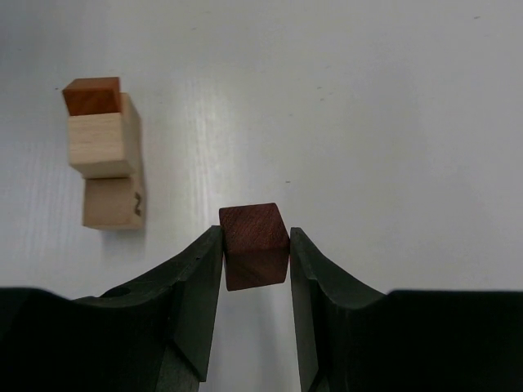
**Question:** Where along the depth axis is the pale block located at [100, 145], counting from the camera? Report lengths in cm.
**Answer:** 18.0 cm

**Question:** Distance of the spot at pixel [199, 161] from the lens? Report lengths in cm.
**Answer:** 26.2 cm

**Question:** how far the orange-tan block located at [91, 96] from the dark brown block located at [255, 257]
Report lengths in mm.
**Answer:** 148 mm

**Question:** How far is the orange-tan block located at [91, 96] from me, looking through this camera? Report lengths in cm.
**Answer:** 19.8 cm

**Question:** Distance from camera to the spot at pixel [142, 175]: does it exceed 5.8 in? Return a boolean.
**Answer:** True

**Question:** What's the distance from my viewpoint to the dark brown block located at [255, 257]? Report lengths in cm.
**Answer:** 14.2 cm

